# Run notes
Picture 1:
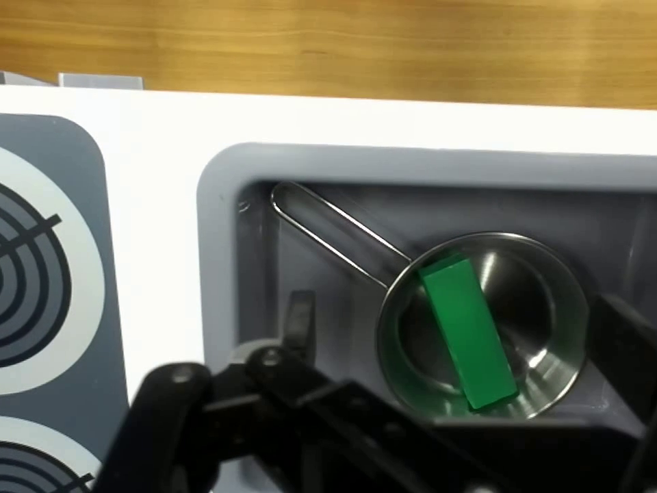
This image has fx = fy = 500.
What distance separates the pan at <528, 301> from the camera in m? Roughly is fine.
0.29

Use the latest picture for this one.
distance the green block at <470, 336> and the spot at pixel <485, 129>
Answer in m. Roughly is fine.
0.13

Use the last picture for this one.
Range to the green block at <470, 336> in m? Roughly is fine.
0.28

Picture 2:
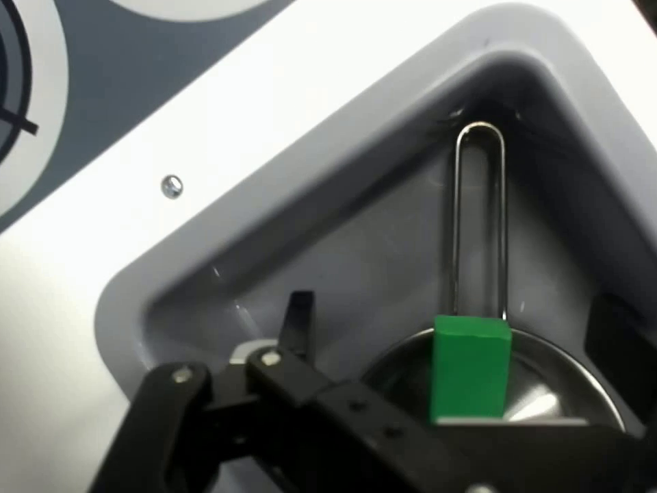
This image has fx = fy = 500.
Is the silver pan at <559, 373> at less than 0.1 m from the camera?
no

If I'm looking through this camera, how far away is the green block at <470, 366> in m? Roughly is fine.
0.19

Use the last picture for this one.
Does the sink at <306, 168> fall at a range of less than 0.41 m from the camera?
yes

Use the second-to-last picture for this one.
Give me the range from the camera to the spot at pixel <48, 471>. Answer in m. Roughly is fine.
0.25

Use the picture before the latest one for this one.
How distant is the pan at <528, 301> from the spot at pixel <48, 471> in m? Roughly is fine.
0.26

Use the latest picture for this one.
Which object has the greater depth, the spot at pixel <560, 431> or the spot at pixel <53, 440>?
spot at pixel <53, 440>

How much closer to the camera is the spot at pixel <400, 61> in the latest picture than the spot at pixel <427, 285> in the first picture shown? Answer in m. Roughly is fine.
0.11

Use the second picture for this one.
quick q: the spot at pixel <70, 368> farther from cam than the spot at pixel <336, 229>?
no

